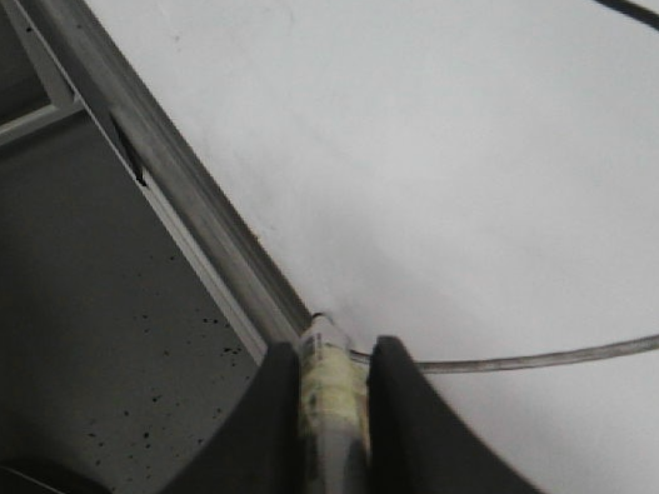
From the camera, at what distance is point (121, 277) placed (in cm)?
102.8

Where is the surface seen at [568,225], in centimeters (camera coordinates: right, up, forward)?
(5.8, 0.5, 14.8)

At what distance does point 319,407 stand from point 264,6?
135mm

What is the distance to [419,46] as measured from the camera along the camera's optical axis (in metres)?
0.162

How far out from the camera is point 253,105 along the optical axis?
193 mm

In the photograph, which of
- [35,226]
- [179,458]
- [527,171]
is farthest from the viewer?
[35,226]

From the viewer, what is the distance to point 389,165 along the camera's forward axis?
171 millimetres

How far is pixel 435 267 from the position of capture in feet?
0.549

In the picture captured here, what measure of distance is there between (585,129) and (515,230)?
29 mm

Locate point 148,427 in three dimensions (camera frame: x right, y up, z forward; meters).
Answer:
(-0.273, -0.270, 0.943)

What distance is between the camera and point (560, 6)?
0.467 ft

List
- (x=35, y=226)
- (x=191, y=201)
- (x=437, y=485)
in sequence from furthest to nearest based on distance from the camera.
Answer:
(x=35, y=226) → (x=191, y=201) → (x=437, y=485)

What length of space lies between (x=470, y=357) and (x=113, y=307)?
0.932m

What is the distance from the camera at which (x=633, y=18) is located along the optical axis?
0.442ft

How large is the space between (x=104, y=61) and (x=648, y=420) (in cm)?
20.5

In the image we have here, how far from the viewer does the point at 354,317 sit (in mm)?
184

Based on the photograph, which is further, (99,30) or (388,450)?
(99,30)

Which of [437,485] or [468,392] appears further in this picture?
[468,392]

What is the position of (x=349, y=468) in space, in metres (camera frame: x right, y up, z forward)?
(0.003, -0.030, 0.085)

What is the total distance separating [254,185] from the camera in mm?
197

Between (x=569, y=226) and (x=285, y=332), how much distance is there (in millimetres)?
90

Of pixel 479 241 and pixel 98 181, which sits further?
pixel 98 181

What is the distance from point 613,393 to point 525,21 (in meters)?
0.092
